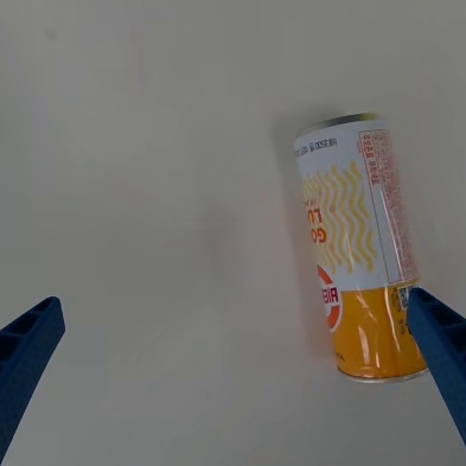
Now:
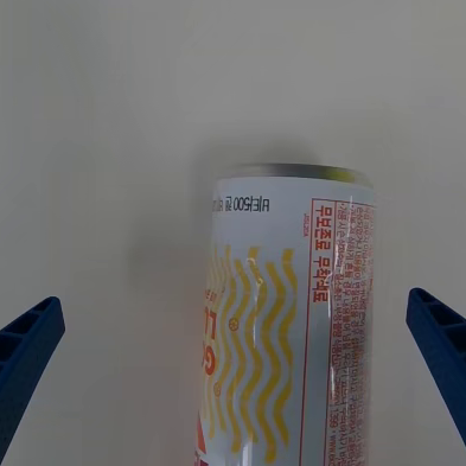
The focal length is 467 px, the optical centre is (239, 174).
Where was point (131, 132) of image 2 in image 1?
[230, 124]
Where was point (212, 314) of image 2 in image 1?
[316, 210]
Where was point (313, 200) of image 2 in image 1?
[359, 133]
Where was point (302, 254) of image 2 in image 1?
[360, 161]
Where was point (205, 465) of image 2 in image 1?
[334, 288]
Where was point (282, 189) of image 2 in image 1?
[341, 130]
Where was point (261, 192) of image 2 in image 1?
[329, 136]
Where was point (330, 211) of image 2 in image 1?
[369, 136]
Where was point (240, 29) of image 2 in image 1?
[276, 45]
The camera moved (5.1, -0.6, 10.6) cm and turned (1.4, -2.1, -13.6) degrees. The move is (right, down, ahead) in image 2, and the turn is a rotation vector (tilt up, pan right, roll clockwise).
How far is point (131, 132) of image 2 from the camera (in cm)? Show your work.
In image 1: (230, 124)
Lens distortion: small
With the camera's turn undone = (230, 124) rotated by (-1.4, 2.1, 13.6) degrees = (258, 137)
Parallax in x = 258 - 131 = 127 px
Pixels from centre = 258 - 239 = 19 px
Depth = (focal length * move right - pixels from centre * move ahead) / parallax = (467 * 5.1 - 19 * 10.6) / 127 = (2381.7 - 201.4) / 127 = 2180.3 / 127 = 17.2 cm
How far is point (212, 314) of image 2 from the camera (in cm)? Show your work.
In image 1: (316, 210)
Lens distortion: small
With the camera's turn undone = (316, 210) rotated by (-1.4, 2.1, 13.6) degrees = (322, 241)
Parallax in x = 322 - 212 = 110 px
Pixels from centre = 322 - 239 = 83 px
Depth = (focal length * move right - pixels from centre * move ahead) / parallax = (467 * 5.1 - 83 * 10.6) / 110 = (2381.7 - 879.8) / 110 = 1501.9 / 110 = 13.7 cm
